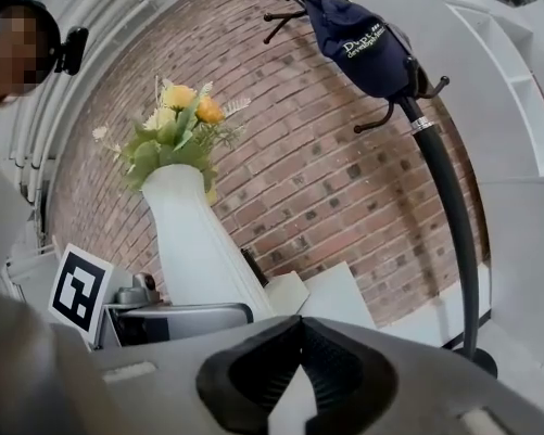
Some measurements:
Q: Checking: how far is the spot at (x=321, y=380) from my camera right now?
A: 66 mm
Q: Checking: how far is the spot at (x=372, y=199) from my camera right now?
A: 475 mm
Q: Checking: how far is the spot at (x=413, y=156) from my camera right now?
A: 428 mm
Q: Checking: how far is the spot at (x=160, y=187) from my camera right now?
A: 163 mm
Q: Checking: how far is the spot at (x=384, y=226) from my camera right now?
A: 473 mm
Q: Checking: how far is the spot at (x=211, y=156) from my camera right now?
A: 581 mm
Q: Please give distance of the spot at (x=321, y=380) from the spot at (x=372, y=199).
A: 532 mm
